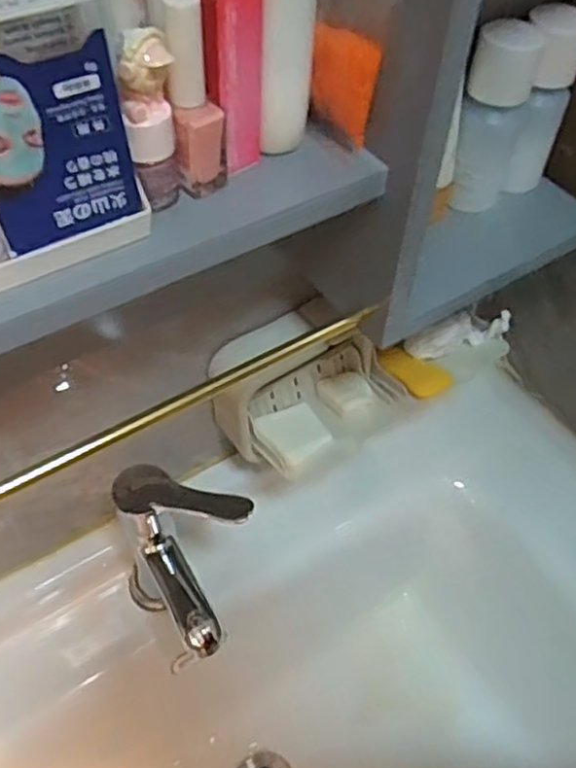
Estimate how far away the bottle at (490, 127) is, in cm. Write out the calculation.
Opposite edges: (516, 19), (467, 212)
Real size: about 14.1 cm
Size in pixels = sqrt((516 - 467)^2 + (212 - 19)^2) = 199 px
Focal length: about 700 px
Depth = focal length * real size / size in pixels = 700 * 14.1 / 199 = 49.6 cm
